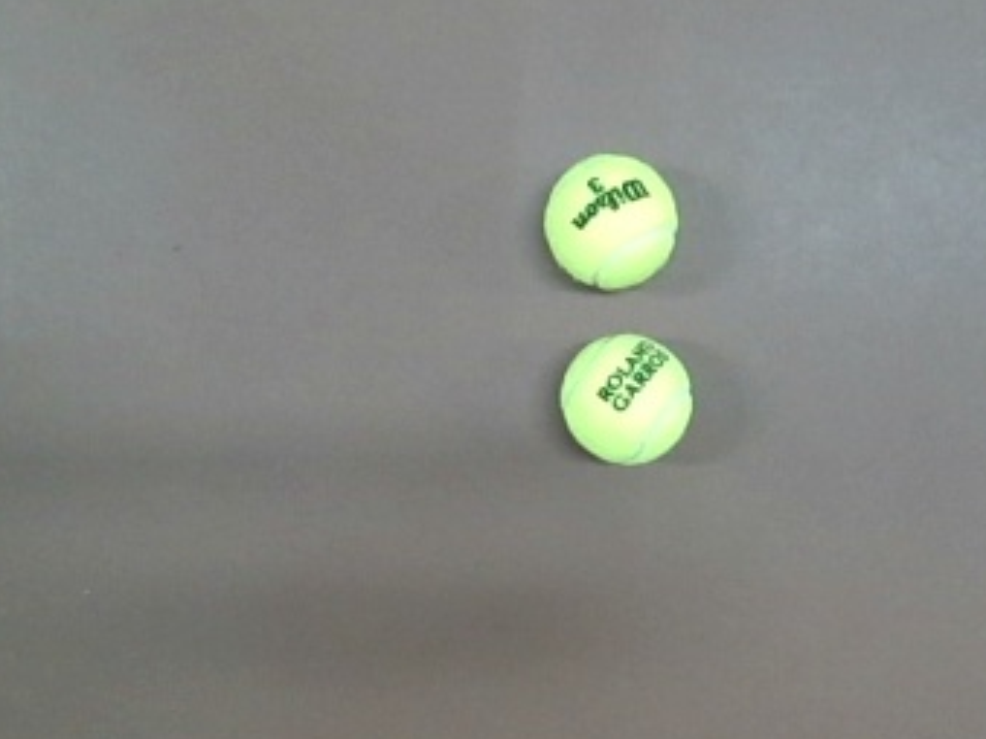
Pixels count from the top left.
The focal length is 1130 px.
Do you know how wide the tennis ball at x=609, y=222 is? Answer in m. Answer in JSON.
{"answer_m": 0.066}
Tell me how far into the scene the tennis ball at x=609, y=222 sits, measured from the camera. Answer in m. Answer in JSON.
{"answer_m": 0.559}
